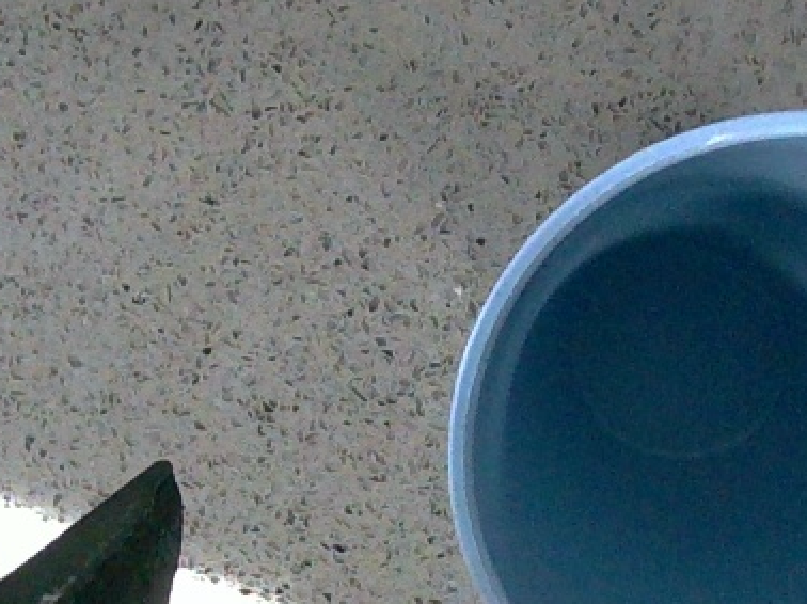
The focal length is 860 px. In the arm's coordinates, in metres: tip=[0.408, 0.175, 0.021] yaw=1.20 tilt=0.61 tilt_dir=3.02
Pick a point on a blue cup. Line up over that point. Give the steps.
Blue cup: pixel (795, 304)
Spot straight below the gripper: (520, 494)
Gap right in the image ≈ 0.054 m
Gap up in the image ≈ 0.032 m
Image right, in the arm's axes = (cos(yaw), sin(yaw)) = (cos(1.20), sin(1.20)) = (0.362, 0.932)
Image up, in the arm's axes = (-sin(yaw), cos(yaw)) = (-0.932, 0.362)
Move = gap right * image right + gap up * image up = 0.054 * (0.362, 0.932) + 0.032 * (-0.932, 0.362) = (-0.010, 0.062) m
Goal = tip + move = (0.408, 0.175) + (-0.010, 0.062) = (0.398, 0.237) m
Distance to move = sqrt((-0.010)^2 + 0.062^2) = 0.063 m
Lined up before the move (within 0.02 m)? 0.063 >= 0.02, so no
